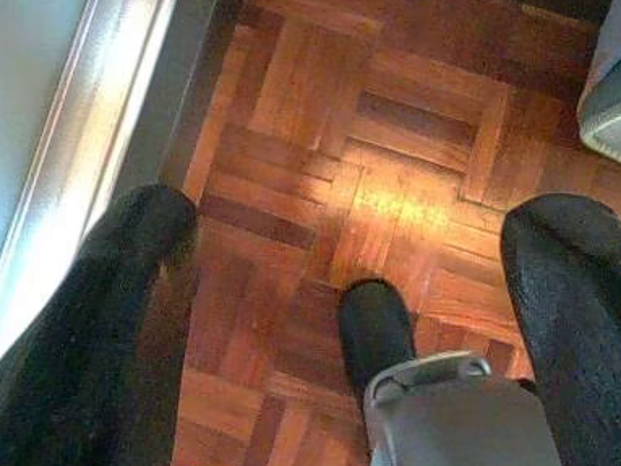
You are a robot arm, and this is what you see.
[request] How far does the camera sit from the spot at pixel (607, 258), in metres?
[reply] Roughly 0.08 m from the viewpoint.
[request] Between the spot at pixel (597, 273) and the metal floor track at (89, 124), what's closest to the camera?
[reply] The closer one is the spot at pixel (597, 273).
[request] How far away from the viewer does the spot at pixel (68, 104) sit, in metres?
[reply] That's 0.55 m.
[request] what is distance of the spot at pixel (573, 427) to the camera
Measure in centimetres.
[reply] 8 cm, roughly.
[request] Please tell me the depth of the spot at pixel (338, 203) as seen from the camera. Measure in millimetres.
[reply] 672 mm.
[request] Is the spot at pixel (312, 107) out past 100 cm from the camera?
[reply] nope
